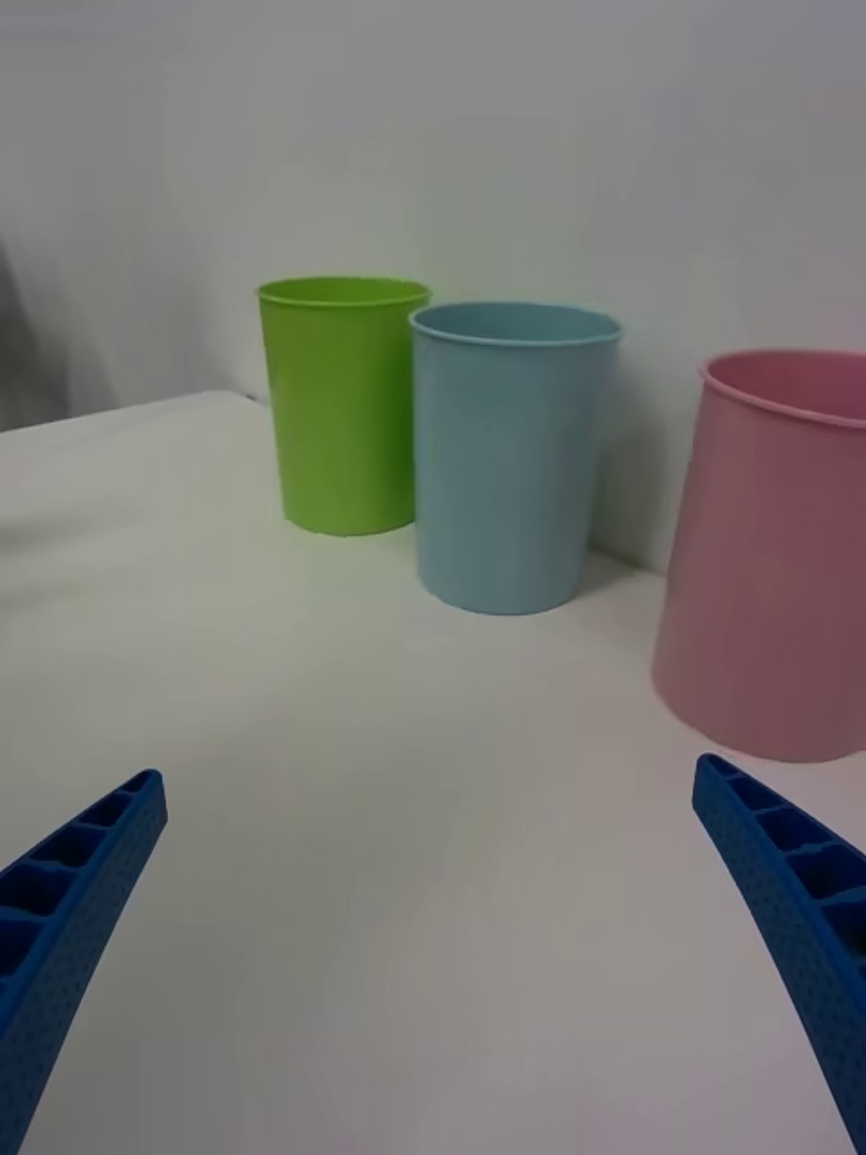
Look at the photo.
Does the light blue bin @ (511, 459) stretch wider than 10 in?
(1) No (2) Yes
1

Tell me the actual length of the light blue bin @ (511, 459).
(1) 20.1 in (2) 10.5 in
2

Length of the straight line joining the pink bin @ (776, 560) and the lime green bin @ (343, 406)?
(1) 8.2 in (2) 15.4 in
2

